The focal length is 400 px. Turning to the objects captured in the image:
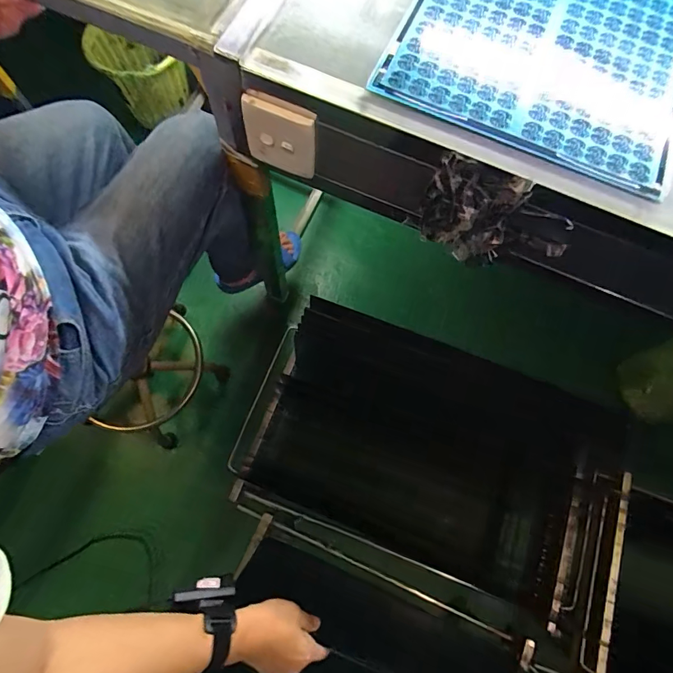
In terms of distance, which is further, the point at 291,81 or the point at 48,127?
the point at 48,127

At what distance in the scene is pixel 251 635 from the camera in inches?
17.22

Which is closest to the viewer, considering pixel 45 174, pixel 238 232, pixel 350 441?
pixel 45 174

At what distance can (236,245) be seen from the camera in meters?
0.796

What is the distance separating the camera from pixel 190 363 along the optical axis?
96.9 centimetres

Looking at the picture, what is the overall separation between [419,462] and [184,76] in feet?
3.710

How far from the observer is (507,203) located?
41.3cm

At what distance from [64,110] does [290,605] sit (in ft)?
2.432

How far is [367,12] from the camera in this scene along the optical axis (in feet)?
2.477

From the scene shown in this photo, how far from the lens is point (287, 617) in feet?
1.547

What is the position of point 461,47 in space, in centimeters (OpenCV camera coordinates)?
(23.2, -53.5, 74.8)

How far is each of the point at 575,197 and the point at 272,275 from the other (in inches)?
24.75

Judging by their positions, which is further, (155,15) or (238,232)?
(238,232)

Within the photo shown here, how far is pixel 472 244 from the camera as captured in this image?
45.9 centimetres

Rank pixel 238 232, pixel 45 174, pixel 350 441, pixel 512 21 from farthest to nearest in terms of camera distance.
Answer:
1. pixel 350 441
2. pixel 238 232
3. pixel 45 174
4. pixel 512 21

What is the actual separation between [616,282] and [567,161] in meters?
0.164

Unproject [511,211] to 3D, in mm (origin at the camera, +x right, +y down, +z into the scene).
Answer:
(182, -130, 418)

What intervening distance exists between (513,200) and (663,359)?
33.49 inches

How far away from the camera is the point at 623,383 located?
3.399ft

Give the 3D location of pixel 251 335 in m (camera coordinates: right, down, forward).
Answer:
(-0.237, -0.002, 1.127)

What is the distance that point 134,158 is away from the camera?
19.38 inches

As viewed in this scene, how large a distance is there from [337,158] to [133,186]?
0.251 metres

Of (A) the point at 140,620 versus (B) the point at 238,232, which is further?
(B) the point at 238,232
